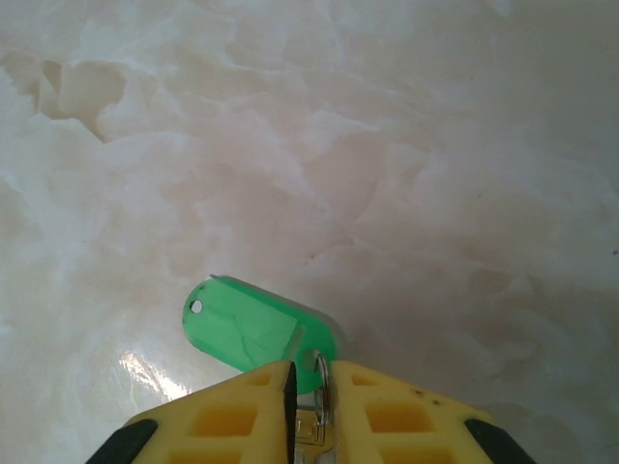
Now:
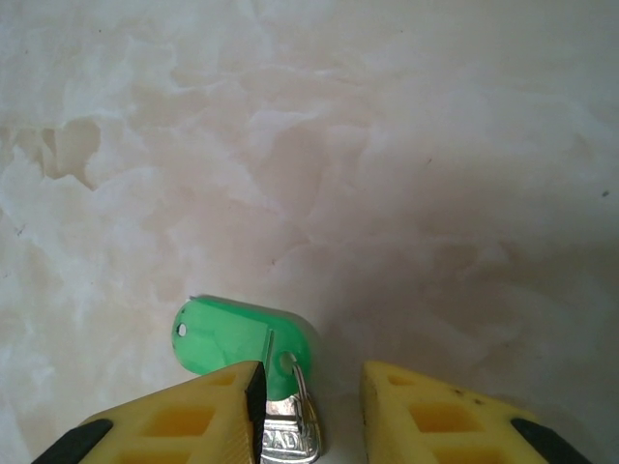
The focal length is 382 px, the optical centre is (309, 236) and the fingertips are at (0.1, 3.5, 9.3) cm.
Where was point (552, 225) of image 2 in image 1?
[572, 270]
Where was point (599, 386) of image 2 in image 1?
[590, 404]
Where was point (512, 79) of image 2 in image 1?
[556, 145]
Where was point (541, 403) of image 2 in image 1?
[542, 413]
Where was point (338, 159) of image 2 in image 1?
[394, 174]
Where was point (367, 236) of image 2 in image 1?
[411, 249]
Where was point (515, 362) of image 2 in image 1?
[526, 377]
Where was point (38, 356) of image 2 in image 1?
out of view
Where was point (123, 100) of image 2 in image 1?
[162, 57]
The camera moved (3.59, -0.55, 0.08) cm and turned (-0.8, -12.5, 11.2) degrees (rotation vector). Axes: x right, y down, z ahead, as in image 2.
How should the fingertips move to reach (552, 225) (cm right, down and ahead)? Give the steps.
Match in image 1: (572, 270)
Lens distortion: small
Without the rotation = (572, 270) rotated by (0.8, 12.5, -11.2) degrees = (720, 199)
Disparity in x = 720 - 552 = 168 px
Pixels from centre = 720 - 309 = 411 px
Depth = (focal length * move right - pixels from centre * move ahead) / disparity = (382 * 3.59 - 411 * 0.08) / 168 = (1371.38 - 32.88) / 168 = 1338.5 / 168 = 8.0 cm
Right of the camera = (x - centre x) * depth / focal length = (552 - 309) * 8.0 / 382 = 5.1 cm
Down from the camera = (y - centre y) * depth / focal length = (225 - 236) * 8.0 / 382 = -0.2 cm
Offset = (right, down, depth) - fingertips = (5.1, -0.2, 8.0) - (0.1, 3.5, 9.3) = (5.0, -3.7, -1.3) cm
Would closing now pinch that exact spot? no
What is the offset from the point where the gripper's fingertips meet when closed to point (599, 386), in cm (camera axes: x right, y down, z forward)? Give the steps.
Match in image 1: (590, 404)
Lens distortion: small
Without the rotation = (590, 404) rotated by (0.8, 12.5, -11.2) degrees = (780, 356)
Disparity in x = 780 - 599 = 181 px
Pixels from centre = 780 - 309 = 471 px
Depth = (focal length * move right - pixels from centre * move ahead) / disparity = (382 * 3.59 - 471 * 0.08) / 181 = (1371.38 - 37.68) / 181 = 1333.7 / 181 = 7.4 cm
Right of the camera = (x - centre x) * depth / focal length = (599 - 309) * 7.4 / 382 = 5.6 cm
Down from the camera = (y - centre y) * depth / focal length = (386 - 236) * 7.4 / 382 = 2.9 cm
Offset = (right, down, depth) - fingertips = (5.6, 2.9, 7.4) - (0.1, 3.5, 9.3) = (5.5, -0.6, -1.9) cm
Would closing now pinch that exact spot? no
